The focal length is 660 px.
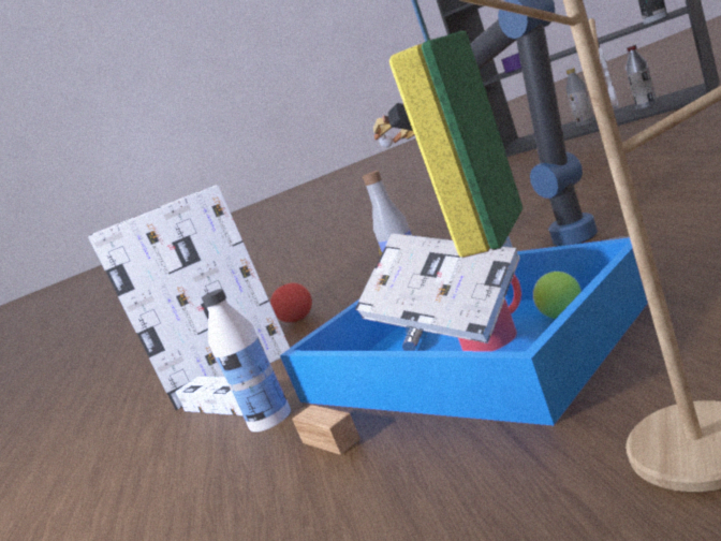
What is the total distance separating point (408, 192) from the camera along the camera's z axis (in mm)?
2313

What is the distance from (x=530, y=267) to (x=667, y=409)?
384 millimetres

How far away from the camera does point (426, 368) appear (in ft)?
2.375

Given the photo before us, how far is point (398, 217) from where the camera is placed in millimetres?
1145

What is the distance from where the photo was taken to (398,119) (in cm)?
138.3

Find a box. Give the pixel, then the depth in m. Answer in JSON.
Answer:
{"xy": [174, 281], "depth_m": 1.068}

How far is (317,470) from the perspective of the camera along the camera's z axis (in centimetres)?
73.2

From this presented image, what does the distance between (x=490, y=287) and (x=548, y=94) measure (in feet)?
1.400

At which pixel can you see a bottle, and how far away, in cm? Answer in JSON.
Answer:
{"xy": [245, 364], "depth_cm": 86.5}

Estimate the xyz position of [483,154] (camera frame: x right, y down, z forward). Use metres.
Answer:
(0.066, -0.063, 0.354)

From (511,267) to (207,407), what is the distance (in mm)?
515

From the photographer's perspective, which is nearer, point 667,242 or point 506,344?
point 506,344

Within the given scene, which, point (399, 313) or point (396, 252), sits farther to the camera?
point (396, 252)

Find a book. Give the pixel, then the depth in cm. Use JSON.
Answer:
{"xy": [438, 287], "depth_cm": 81.5}

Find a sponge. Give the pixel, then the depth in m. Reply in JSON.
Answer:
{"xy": [459, 141], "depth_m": 0.332}

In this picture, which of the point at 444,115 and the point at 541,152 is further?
the point at 541,152

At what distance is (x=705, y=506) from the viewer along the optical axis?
1.536 ft

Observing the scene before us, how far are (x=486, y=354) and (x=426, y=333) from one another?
0.303 metres

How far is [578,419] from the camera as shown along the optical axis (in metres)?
0.631

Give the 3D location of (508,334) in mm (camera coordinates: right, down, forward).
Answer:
(189, 82, 842)

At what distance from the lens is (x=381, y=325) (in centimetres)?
103.1
